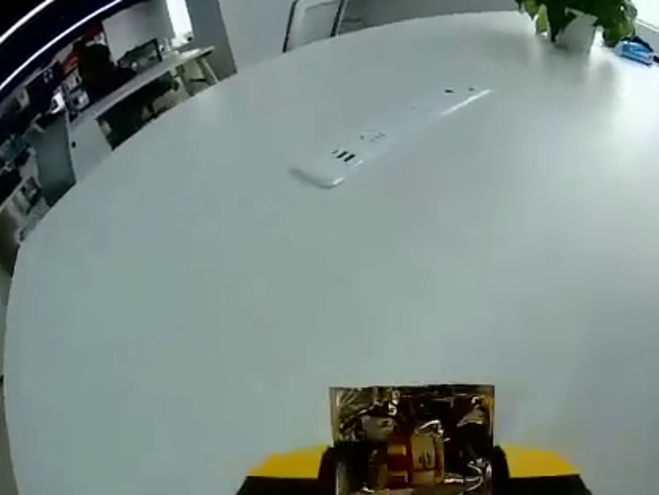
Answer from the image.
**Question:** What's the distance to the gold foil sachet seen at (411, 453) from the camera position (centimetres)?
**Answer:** 9.8

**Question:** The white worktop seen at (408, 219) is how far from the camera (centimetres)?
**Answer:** 23.6

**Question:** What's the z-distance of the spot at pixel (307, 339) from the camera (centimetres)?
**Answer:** 18.8

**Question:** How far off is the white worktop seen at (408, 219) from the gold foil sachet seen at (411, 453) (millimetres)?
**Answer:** 169

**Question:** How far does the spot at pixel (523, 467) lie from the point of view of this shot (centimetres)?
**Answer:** 6.9

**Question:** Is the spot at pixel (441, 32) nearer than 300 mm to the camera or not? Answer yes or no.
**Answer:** no

